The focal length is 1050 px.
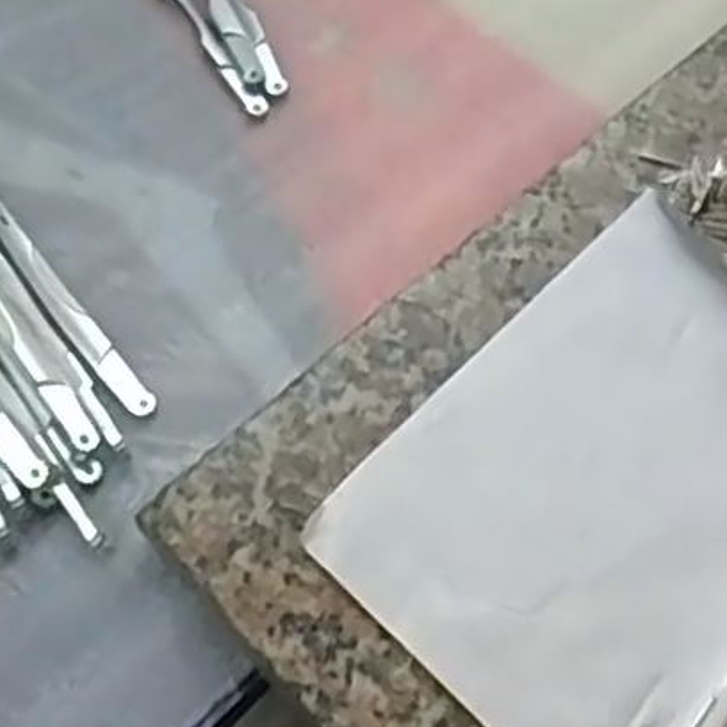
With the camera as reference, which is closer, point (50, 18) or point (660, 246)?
point (660, 246)

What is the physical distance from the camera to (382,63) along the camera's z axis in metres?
0.316

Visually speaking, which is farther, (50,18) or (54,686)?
(50,18)

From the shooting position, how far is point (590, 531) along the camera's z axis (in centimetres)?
22.3

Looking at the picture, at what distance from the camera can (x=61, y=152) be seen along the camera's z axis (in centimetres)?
29.9

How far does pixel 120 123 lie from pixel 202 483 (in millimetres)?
129

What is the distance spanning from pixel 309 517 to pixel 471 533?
34mm

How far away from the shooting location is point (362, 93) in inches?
12.26

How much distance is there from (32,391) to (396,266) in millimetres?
100

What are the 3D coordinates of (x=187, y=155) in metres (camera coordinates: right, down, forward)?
(-0.051, -0.060, 0.300)

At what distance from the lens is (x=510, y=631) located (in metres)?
0.212

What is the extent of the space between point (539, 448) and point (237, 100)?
0.145m

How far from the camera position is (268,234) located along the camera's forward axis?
0.947ft

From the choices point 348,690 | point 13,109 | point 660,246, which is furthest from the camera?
point 13,109

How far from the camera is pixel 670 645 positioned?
21.4cm

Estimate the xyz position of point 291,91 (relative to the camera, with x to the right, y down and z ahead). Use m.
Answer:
(-0.022, -0.081, 0.310)

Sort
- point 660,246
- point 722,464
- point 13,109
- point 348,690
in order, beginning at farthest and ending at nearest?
point 13,109 > point 660,246 > point 722,464 > point 348,690

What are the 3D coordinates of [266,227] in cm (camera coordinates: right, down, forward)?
(-2.7, -3.8, 29.0)

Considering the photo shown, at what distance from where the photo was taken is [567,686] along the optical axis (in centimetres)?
20.9

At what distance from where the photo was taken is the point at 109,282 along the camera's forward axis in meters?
0.282

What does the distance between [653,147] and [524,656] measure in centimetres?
13.7

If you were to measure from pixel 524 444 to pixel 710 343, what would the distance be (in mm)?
54
